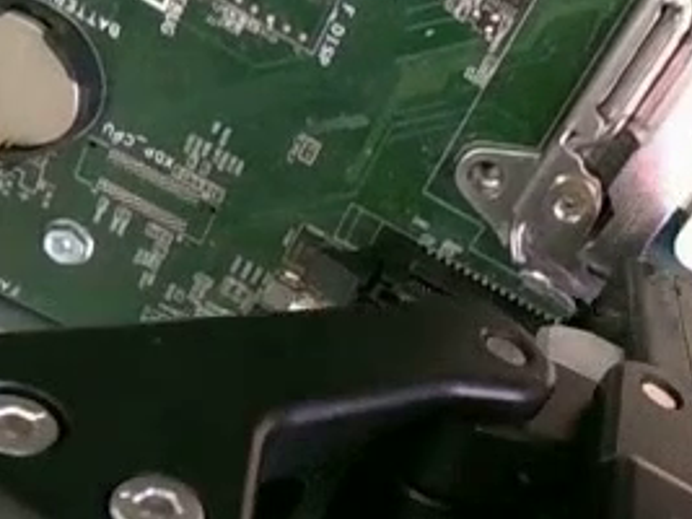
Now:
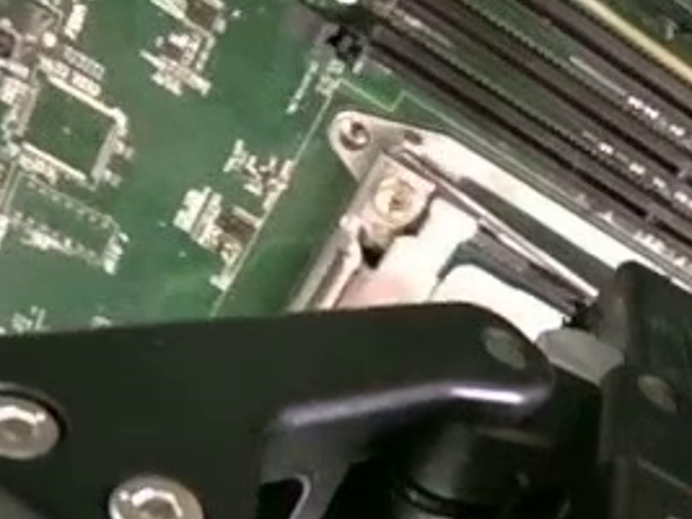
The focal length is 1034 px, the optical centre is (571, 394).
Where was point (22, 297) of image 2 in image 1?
[198, 110]
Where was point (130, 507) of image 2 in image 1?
on the gripper
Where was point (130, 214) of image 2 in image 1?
out of view
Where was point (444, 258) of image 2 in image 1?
out of view
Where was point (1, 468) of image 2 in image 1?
on the gripper
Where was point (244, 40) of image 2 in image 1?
out of view
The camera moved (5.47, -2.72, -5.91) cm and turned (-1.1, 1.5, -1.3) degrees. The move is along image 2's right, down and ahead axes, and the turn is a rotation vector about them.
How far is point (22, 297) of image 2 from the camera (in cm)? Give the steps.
Same point in image 1: (198, 110)
Lens distortion: small
Without the rotation = (198, 110) rotated by (1.1, -1.5, 1.3) degrees = (172, 77)
Parallax in y = 77 − 297 = -220 px
Pixels from centre = 77 − 394 = -317 px
Depth = (focal length × move down − pixels from centre × move ahead) ÷ parallax = (1034 × (-2.72) − (-317) × (-5.91)) ÷ (-220) = (-2812.48 − 1873.47) ÷ (-220) = -4685.95 ÷ (-220) = 21.3 cm
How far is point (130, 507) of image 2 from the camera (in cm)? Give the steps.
Same point in image 1: it moves with the camera, so can't triangulate
Depth ≈ 7.1 cm
